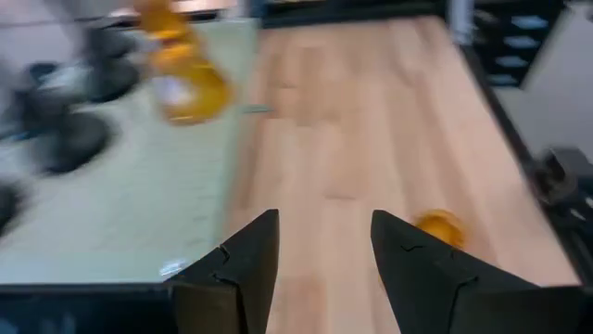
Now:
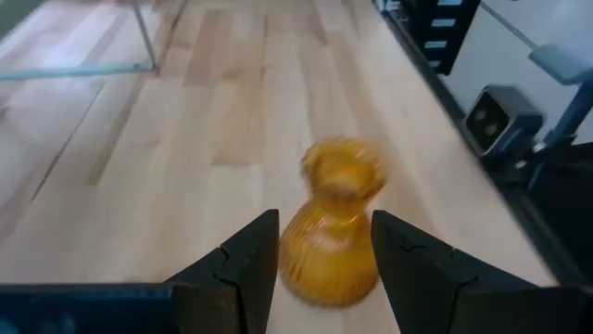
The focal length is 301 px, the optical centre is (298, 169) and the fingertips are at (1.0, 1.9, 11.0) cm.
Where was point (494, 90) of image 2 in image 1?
[558, 153]
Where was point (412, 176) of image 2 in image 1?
[483, 218]
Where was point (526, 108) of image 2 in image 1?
[583, 169]
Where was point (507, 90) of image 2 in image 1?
[568, 153]
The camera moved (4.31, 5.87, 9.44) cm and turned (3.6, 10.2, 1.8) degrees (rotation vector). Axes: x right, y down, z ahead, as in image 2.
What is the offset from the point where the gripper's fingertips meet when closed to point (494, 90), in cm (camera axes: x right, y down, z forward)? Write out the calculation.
Match in image 1: (558, 153)
Lens distortion: small
Corrected for the turn = (558, 153) rotated by (-3.6, -10.2, -1.8) degrees = (476, 166)
Disparity in y = 166 - 90 = 76 px
Pixels from centre = 166 - 169 = -3 px
Depth = (focal length * move down - pixels from centre * move ahead) / disparity = (301 * 5.87 - (-3) * 9.44) / 76 = (1766.87 - (-28.32)) / 76 = 1795.19 / 76 = 23.6 cm
Right of the camera ~ 15.5 cm
Down from the camera ~ -6.3 cm
Offset = (right, down, depth) - fingertips = (15.5, -6.3, 23.6) - (1.0, 1.9, 11.0) = (14.5, -8.2, 12.6) cm
Between the fingers? no
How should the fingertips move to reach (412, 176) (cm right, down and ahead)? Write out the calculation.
Match in image 1: (483, 218)
Lens distortion: small
Corrected for the turn = (483, 218) rotated by (-3.6, -10.2, -1.8) degrees = (419, 228)
Disparity in y = 228 - 176 = 52 px
Pixels from centre = 228 - 169 = 59 px
Depth = (focal length * move down - pixels from centre * move ahead) / disparity = (301 * 5.87 - 59 * 9.44) / 52 = (1766.87 - 556.96) / 52 = 1209.91 / 52 = 23.3 cm
Right of the camera = (x - centre x) * depth / focal length = (412 - 298) * 23.3 / 301 = 8.8 cm
Down from the camera = (y - centre y) * depth / focal length = (176 - 169) * 23.3 / 301 = 0.5 cm
Offset = (right, down, depth) - fingertips = (8.8, 0.5, 23.3) - (1.0, 1.9, 11.0) = (7.8, -1.4, 12.3) cm
Between the fingers? no
